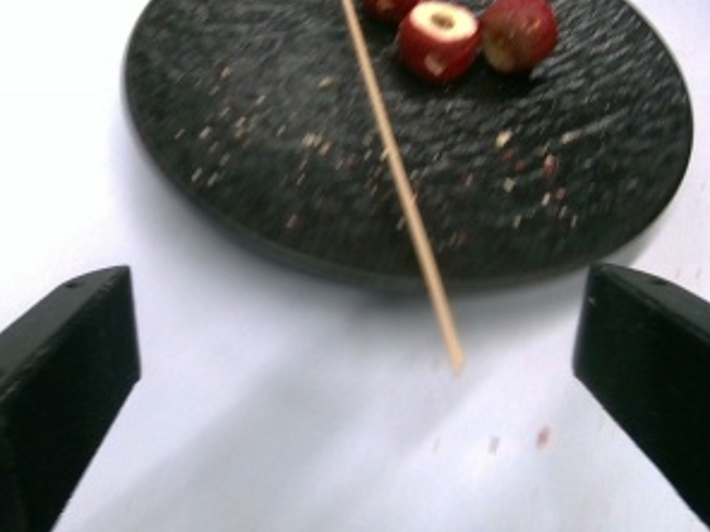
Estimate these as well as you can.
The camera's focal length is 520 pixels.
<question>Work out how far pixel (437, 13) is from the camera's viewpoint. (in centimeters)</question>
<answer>About 20.5 centimeters.</answer>
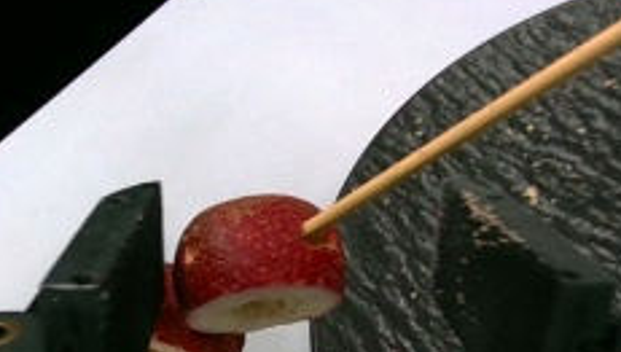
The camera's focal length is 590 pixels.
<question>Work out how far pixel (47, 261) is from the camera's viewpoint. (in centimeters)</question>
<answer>About 29.7 centimeters.</answer>
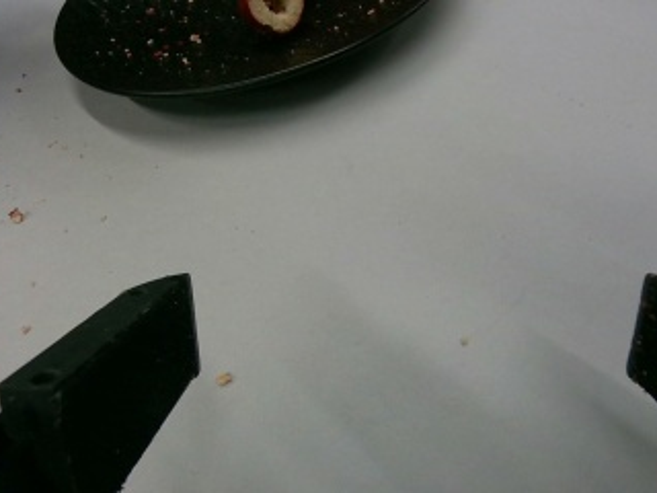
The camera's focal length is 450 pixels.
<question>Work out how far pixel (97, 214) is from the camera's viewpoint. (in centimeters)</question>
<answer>About 18.4 centimeters.</answer>
